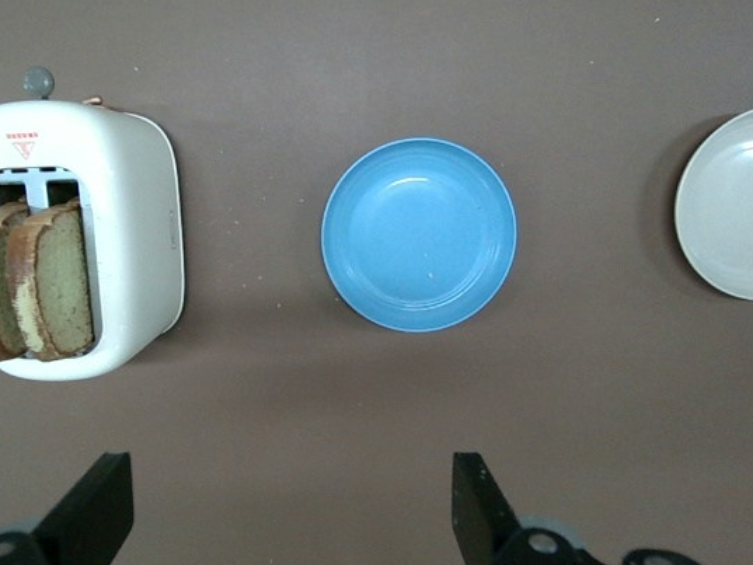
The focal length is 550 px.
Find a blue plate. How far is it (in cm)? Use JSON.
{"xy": [418, 230], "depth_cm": 56.6}
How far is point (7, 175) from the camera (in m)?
0.413
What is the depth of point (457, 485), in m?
0.143
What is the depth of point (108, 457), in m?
0.144
